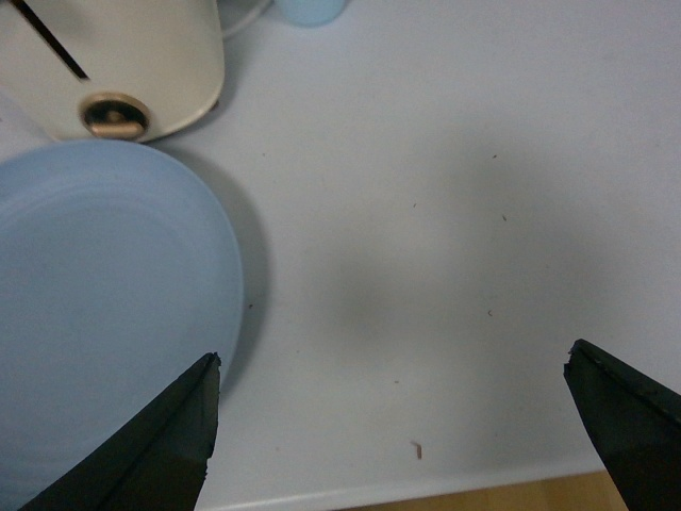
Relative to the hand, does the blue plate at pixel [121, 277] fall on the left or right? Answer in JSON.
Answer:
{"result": "left"}
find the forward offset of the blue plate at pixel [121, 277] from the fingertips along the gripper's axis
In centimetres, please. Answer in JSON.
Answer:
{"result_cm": 14.8}
